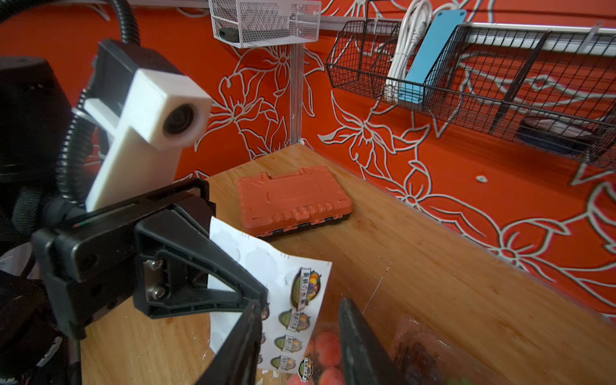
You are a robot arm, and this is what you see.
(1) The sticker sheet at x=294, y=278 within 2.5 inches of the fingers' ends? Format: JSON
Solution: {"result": true}
